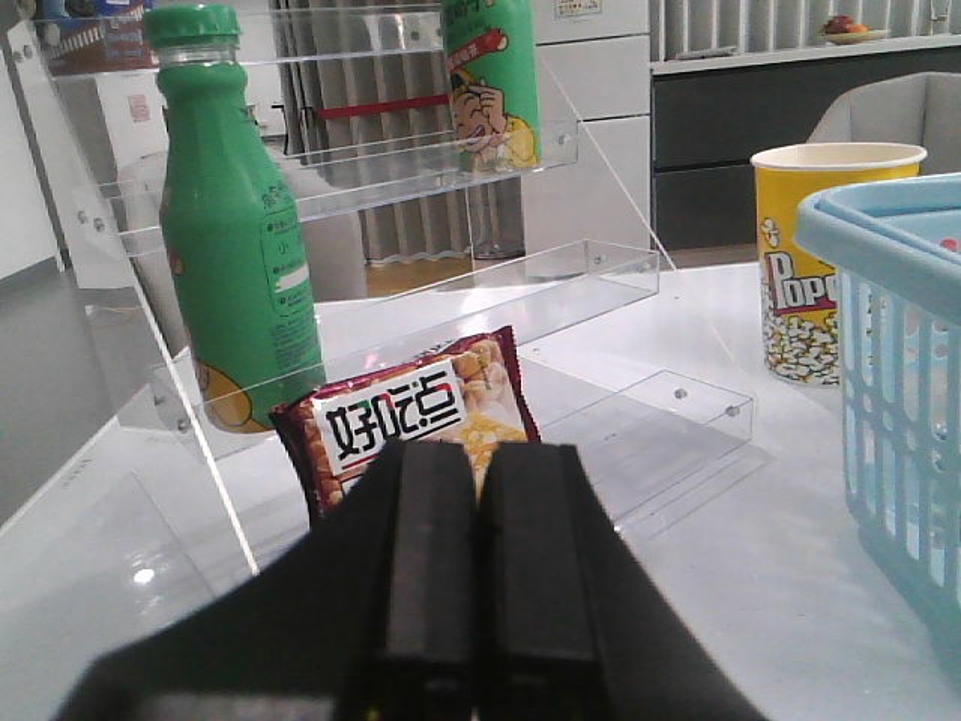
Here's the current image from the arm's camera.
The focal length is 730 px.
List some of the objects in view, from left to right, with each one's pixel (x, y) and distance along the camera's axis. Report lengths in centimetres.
- green bottle: [233, 239]; 34.9 cm
- brown snack bag: [467, 392]; 39.4 cm
- green bottle: [490, 44]; 50.5 cm
- clear acrylic shelf: [650, 449]; 52.8 cm
- yellow paper cup: [798, 289]; 57.0 cm
- blue plastic basket: [900, 289]; 28.1 cm
- beige chair: [922, 108]; 161.9 cm

